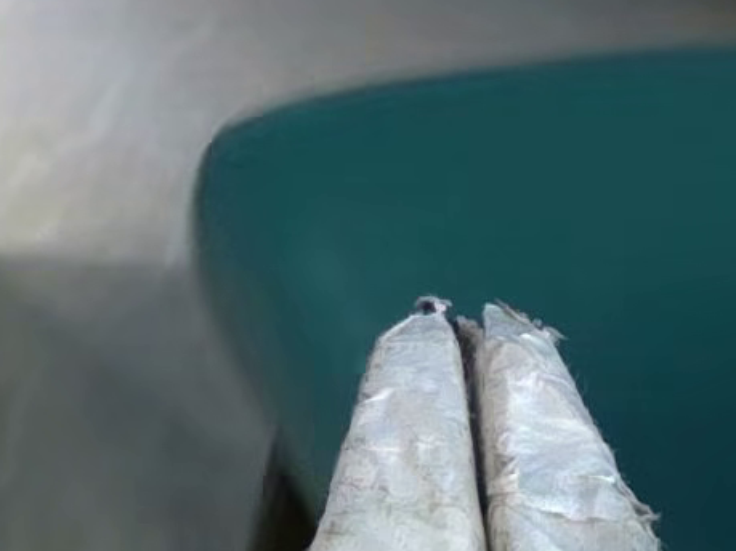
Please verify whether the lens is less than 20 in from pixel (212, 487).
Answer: no
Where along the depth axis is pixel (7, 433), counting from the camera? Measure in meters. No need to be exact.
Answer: 1.07 m
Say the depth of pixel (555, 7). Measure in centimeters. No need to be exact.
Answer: 210 cm
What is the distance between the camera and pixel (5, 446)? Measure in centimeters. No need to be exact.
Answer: 105 cm
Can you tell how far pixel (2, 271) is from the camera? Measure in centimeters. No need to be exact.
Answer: 125 cm
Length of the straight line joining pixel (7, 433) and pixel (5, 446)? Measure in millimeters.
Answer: 19 mm
